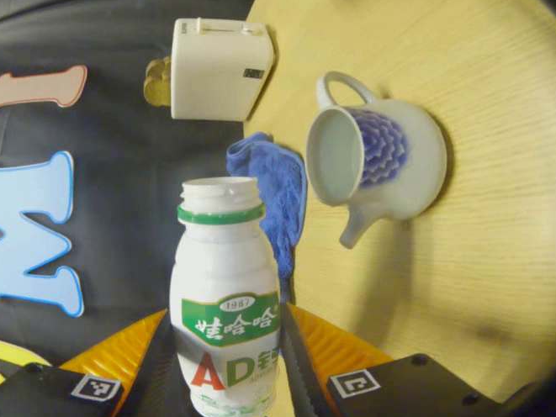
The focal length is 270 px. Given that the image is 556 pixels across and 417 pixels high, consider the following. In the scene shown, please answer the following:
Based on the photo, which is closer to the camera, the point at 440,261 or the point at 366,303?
the point at 440,261

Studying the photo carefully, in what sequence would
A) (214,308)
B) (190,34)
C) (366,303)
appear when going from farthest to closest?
(190,34) > (366,303) > (214,308)

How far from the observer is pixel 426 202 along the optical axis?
0.155m

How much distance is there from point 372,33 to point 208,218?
250 millimetres

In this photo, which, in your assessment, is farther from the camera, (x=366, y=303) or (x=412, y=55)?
(x=366, y=303)

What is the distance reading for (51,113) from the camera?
425 mm

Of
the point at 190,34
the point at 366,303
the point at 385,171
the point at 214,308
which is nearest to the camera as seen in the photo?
the point at 214,308

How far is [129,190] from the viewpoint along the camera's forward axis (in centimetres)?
47.3

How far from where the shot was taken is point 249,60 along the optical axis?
384 mm

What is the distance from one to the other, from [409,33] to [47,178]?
2.135 feet

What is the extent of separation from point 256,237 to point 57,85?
2.400 ft

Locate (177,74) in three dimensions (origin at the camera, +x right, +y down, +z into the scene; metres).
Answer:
(-0.156, -0.256, 0.369)

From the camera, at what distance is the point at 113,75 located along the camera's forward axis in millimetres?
498

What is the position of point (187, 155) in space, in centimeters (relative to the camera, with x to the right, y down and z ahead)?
(-19.0, -12.9, 53.0)

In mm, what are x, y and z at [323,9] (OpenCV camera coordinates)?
(79, -280, 247)

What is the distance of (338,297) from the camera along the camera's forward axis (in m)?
0.273

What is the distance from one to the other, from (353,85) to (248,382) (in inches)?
9.51

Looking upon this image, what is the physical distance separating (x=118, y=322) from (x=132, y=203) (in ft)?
0.923

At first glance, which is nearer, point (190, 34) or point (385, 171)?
point (385, 171)

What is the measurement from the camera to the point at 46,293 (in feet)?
1.167

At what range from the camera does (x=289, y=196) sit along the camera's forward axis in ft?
1.223

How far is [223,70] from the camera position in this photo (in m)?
0.387

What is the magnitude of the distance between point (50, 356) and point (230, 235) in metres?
0.618
